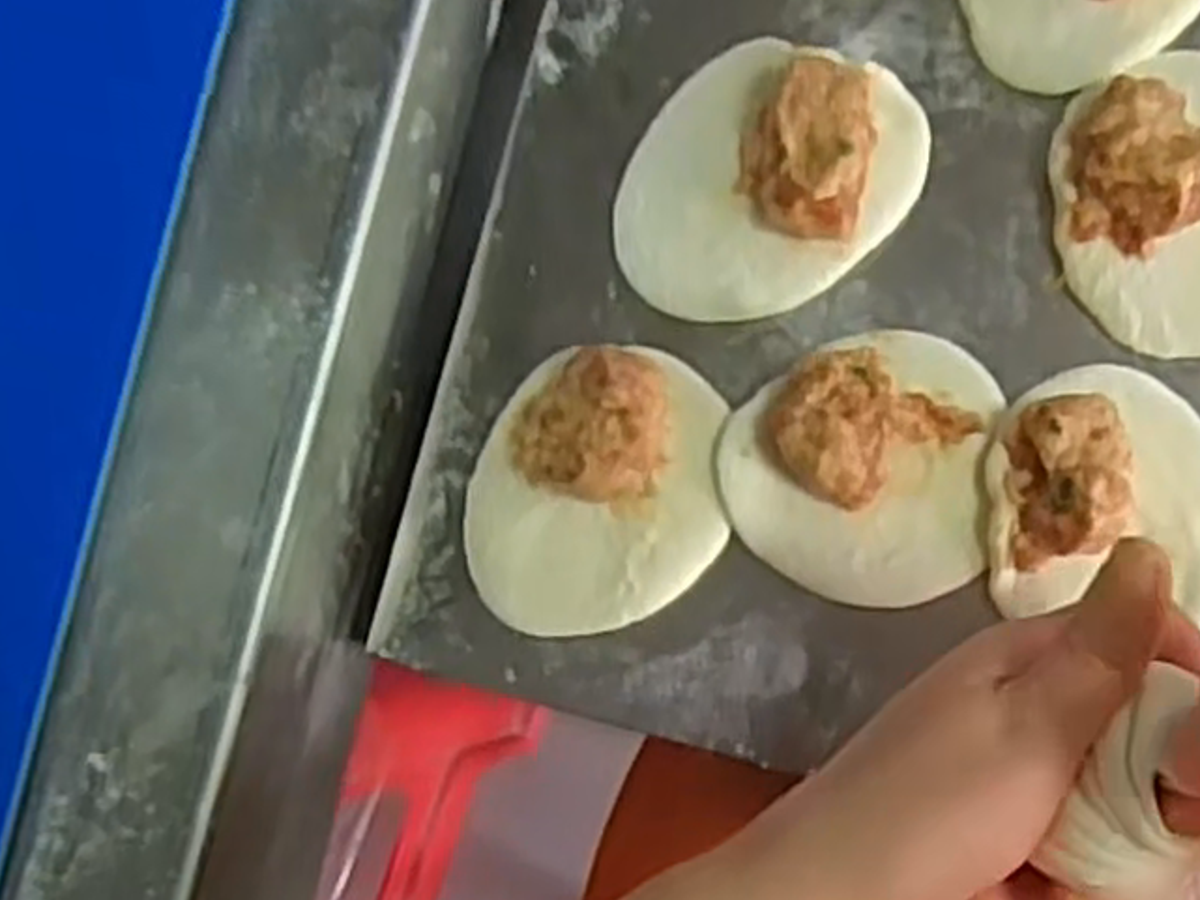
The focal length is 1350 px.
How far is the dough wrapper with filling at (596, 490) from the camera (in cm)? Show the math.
Edge pixels: (596, 345), (596, 637)
Real size ≈ 9.3 cm
Size in the image = 637 − 345 = 292 px
Depth = focal length × real size / size in the image = 1350 × 9.3 / 292 = 43.0 cm
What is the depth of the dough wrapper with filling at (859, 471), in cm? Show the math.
Edge pixels: (715, 469), (983, 469)
Real size ≈ 8.5 cm
Size in the image = 983 − 715 = 268 px
Depth = focal length × real size / size in the image = 1350 × 8.5 / 268 = 42.8 cm
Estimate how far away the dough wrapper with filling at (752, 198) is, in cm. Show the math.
Edge pixels: (619, 180), (926, 180)
Real size ≈ 9.9 cm
Size in the image = 926 − 619 = 307 px
Depth = focal length × real size / size in the image = 1350 × 9.9 / 307 = 43.5 cm
